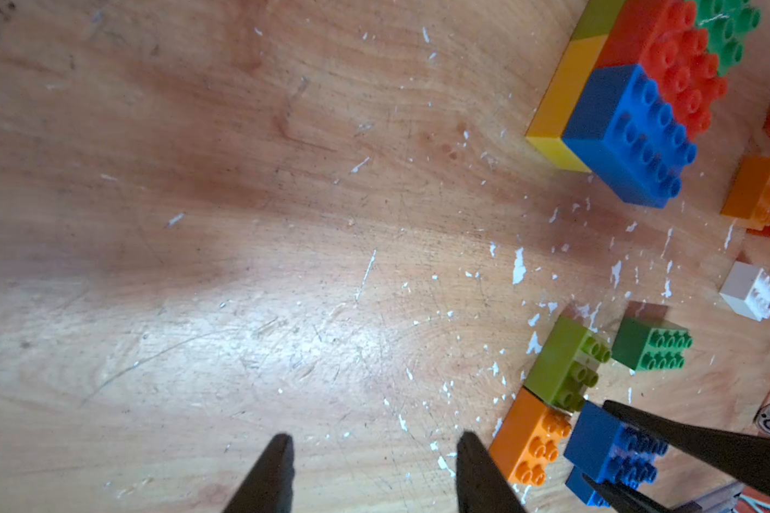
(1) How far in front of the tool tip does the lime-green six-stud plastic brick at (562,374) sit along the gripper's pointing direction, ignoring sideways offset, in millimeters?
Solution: ~97 mm
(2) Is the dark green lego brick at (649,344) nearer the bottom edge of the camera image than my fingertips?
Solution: No
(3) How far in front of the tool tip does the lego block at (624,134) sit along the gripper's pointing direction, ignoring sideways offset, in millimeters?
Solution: ~84 mm
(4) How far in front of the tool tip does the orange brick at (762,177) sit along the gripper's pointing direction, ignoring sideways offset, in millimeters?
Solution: ~211 mm
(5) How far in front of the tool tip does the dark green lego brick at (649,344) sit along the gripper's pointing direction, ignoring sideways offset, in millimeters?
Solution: ~136 mm
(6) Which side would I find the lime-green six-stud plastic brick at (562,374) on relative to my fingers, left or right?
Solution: Right
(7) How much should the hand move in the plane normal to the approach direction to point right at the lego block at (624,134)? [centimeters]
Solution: Right by 9.8 cm, up by 6.0 cm
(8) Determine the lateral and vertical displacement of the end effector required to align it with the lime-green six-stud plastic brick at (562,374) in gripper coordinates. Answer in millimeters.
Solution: Right by 111 mm, down by 72 mm
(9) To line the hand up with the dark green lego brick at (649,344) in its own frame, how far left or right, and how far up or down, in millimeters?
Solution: Right by 192 mm, down by 85 mm
